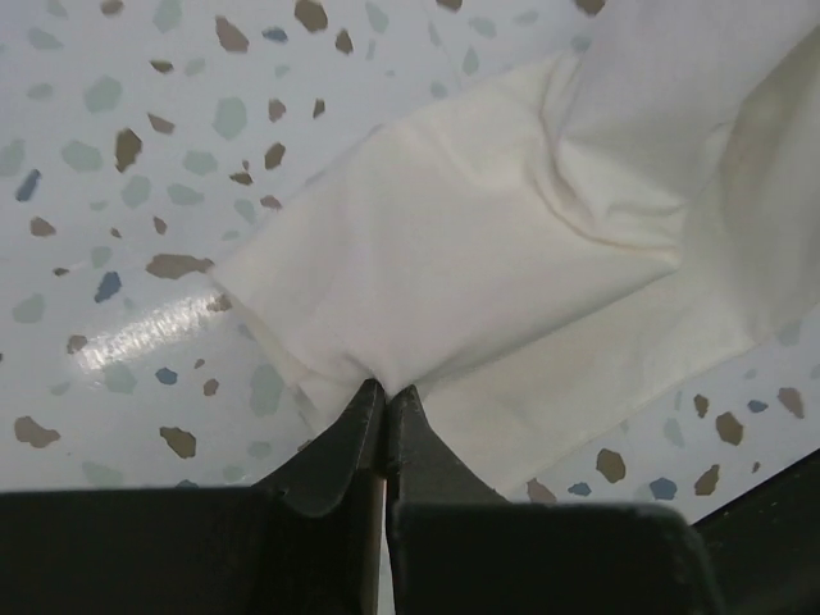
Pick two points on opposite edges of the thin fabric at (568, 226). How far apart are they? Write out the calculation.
Real size ≈ 18.4 cm
Edge pixels: (484, 83), (665, 390)
Size in pixels = √((665 − 484)² + (390 − 83)²) = 356 px
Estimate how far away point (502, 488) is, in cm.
24.8
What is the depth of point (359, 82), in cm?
24.7
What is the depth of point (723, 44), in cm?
18.5
